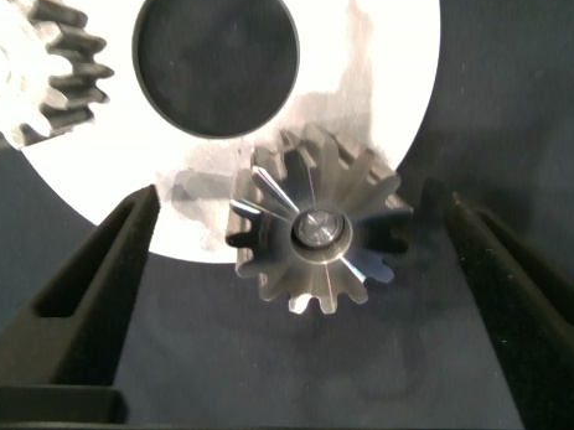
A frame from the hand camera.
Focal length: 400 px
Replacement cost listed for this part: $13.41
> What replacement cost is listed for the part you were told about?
$13.41
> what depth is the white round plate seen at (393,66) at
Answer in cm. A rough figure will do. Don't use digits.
thirteen centimetres
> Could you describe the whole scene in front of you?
A shiny metal gear sits between my two dark gripper fingers, in front of a pale flat disc with a round hole in it. Part of another metal gear shows at the top left. The background is a dark surface.
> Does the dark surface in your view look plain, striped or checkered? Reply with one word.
Plain
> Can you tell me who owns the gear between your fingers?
No, I can't tell that.
